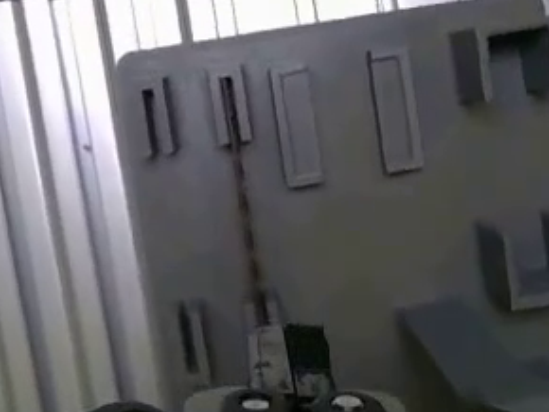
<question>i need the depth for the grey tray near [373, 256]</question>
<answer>36.9cm</answer>
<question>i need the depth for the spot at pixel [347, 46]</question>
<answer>35.2cm</answer>
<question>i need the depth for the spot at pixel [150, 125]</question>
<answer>33.9cm</answer>
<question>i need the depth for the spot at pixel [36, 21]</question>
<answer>35.0cm</answer>
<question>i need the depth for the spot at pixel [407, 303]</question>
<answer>37.3cm</answer>
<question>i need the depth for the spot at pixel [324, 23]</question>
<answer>35.1cm</answer>
